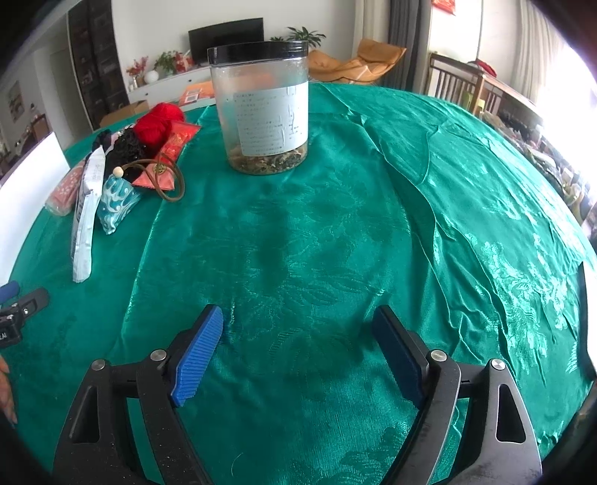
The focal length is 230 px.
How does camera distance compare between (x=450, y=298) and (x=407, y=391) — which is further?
(x=450, y=298)

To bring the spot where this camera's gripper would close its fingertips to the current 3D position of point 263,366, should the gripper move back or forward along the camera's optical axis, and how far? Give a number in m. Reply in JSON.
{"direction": "back", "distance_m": 0.028}

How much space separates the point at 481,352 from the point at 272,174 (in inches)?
8.22

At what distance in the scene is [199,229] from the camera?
0.516ft

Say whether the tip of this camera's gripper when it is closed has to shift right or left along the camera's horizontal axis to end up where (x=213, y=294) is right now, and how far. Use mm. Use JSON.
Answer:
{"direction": "left", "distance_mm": 49}

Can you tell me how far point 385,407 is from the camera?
85mm

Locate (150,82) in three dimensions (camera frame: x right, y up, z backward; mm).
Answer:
(-1753, 1990, -1818)

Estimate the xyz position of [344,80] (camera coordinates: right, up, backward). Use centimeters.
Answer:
(37.5, 128.3, -140.1)

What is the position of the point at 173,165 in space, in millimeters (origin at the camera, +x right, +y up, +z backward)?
(-117, 78, -189)

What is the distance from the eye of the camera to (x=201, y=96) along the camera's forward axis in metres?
0.36

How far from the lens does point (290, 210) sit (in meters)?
0.17

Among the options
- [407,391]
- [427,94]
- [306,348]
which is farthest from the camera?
[427,94]

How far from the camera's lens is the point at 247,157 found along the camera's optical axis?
7.31 inches

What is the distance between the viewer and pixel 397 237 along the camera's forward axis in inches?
5.84

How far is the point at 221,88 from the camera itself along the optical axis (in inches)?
5.55

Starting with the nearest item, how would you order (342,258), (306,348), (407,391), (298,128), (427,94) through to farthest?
(407,391) → (306,348) → (342,258) → (298,128) → (427,94)

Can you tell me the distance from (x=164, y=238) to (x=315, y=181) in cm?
12.9

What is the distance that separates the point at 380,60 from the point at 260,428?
2368 mm

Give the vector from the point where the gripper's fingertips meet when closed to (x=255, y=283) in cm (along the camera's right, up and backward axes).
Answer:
(-2.4, 1.6, -0.1)

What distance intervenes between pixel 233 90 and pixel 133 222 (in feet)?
0.45

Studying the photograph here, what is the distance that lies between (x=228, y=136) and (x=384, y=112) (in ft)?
0.92

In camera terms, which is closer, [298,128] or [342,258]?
[342,258]

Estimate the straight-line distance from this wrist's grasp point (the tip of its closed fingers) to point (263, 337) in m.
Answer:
0.03

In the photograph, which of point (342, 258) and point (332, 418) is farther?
point (342, 258)

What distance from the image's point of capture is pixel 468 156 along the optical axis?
240mm

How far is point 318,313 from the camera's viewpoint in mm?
118

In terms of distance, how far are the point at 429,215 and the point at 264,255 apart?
0.12 meters
